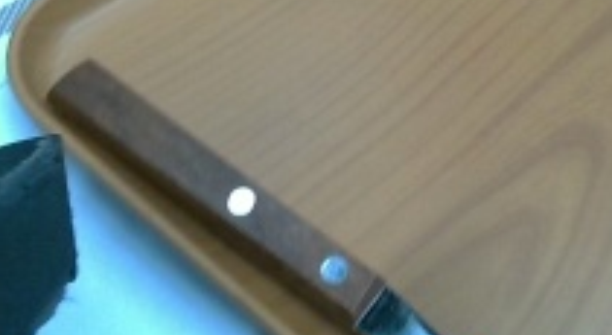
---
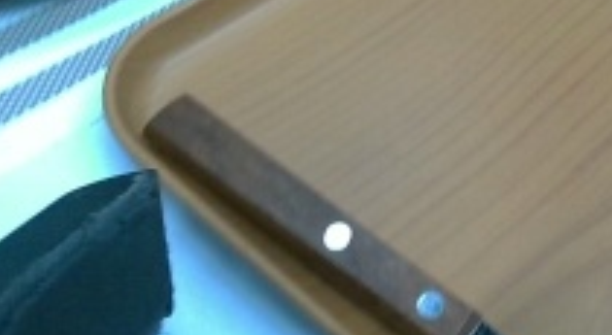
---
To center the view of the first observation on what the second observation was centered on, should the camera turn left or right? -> Left
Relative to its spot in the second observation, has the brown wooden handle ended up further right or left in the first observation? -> Left
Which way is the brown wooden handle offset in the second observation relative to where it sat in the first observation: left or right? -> Right
